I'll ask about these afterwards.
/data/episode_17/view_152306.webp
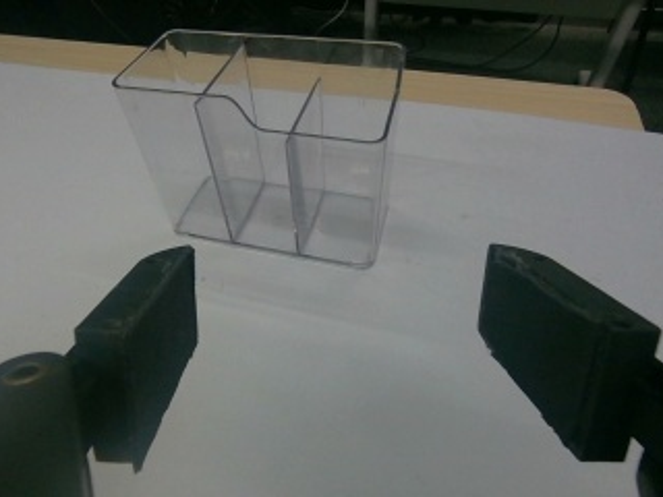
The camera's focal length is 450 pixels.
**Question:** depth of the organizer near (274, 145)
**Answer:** It's roughly 20.3 centimetres from the lens.

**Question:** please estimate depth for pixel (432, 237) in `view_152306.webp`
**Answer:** It's 27.3 centimetres away.

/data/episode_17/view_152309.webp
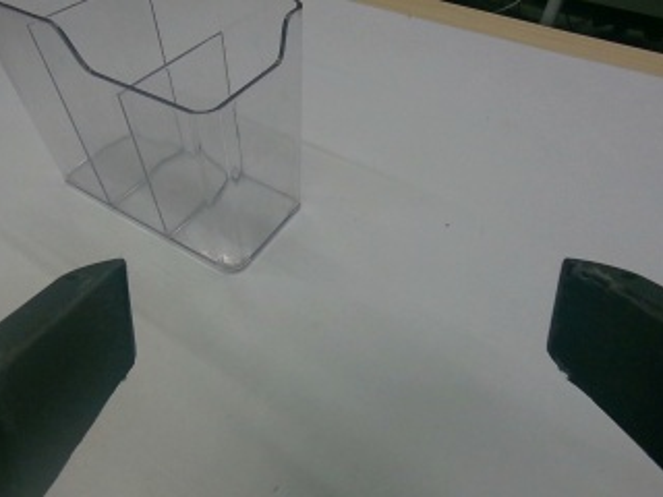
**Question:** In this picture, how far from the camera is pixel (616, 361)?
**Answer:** That's 7.9 centimetres.

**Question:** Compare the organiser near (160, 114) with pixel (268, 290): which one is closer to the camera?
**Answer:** The organiser near (160, 114), it seems.

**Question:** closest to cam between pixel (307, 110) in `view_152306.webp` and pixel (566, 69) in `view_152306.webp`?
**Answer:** Pretty sure it's pixel (307, 110) in `view_152306.webp`.

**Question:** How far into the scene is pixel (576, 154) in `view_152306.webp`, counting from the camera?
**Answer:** 32.1 centimetres.

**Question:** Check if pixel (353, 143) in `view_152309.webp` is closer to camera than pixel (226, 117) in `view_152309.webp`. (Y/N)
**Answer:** N.

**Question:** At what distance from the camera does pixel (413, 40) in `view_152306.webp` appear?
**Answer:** 178.6 centimetres.

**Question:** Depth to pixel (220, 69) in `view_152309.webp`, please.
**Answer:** 19.6 centimetres, roughly.

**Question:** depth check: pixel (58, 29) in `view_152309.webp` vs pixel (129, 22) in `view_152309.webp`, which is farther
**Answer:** Pixel (129, 22) in `view_152309.webp` is the more distant one.

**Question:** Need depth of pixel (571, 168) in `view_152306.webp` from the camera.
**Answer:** Estimated at 31.1 centimetres.

